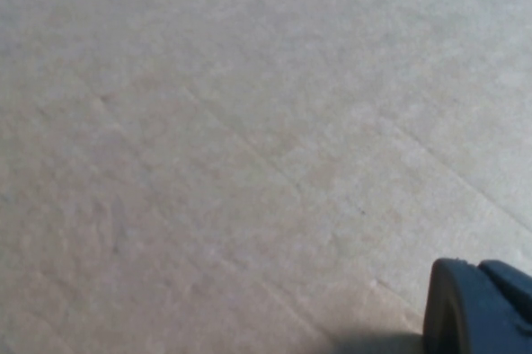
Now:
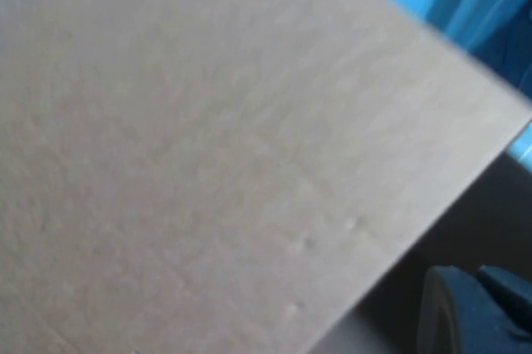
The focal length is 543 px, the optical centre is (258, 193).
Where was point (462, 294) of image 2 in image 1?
on the gripper
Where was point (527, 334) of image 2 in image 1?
on the gripper
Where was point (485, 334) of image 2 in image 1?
on the gripper
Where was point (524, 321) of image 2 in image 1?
on the gripper
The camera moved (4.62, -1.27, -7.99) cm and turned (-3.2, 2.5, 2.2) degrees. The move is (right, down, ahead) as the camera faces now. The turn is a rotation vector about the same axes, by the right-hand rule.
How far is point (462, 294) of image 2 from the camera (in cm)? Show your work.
Same point in image 1: it moves with the camera, so can't triangulate
Depth by eye ≈ 9.9 cm
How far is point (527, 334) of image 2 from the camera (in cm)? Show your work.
Same point in image 1: it moves with the camera, so can't triangulate
Depth by eye ≈ 8.6 cm
